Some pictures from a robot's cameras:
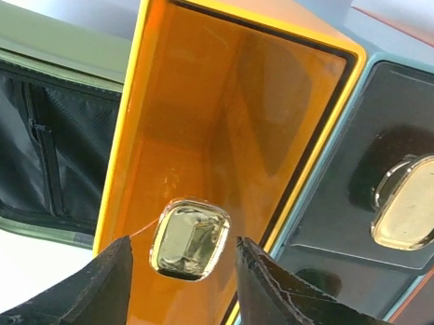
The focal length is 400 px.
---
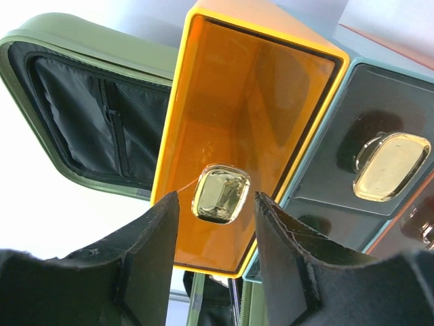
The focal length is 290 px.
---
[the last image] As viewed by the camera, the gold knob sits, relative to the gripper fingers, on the right.
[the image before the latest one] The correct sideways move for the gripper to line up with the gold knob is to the right.
